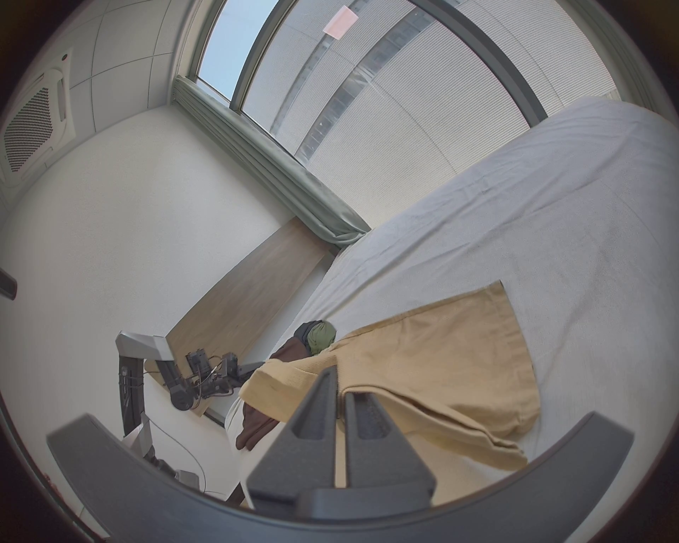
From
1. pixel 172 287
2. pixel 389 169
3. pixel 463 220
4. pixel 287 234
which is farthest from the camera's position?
pixel 287 234

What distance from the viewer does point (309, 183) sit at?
1.236 meters

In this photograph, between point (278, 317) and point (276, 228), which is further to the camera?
point (276, 228)

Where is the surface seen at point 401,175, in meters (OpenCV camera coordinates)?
(0.404, -0.632, 1.080)

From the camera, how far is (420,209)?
848 millimetres

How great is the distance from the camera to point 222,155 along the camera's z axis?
1280 millimetres

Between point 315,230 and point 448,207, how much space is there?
38.93 inches

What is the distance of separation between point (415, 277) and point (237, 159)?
66.08 inches

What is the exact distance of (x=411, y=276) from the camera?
0.492 m

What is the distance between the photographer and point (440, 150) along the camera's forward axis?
0.877 meters

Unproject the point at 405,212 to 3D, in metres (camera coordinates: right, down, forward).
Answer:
(0.389, -0.349, 1.010)

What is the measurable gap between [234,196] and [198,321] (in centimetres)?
94.9

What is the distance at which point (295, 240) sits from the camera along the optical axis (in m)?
1.352

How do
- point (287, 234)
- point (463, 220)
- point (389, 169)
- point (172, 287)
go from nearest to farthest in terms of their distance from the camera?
point (463, 220), point (172, 287), point (389, 169), point (287, 234)

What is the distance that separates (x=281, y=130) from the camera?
1.178m

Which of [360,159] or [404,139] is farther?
[360,159]

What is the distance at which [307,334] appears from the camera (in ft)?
2.081

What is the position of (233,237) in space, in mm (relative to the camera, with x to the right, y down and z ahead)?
(-731, -242, 1142)

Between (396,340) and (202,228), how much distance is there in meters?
1.314

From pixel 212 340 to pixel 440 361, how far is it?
1.038 metres

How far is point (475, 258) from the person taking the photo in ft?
1.121

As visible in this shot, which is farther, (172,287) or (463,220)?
(172,287)

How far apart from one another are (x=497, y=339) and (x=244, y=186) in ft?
5.561
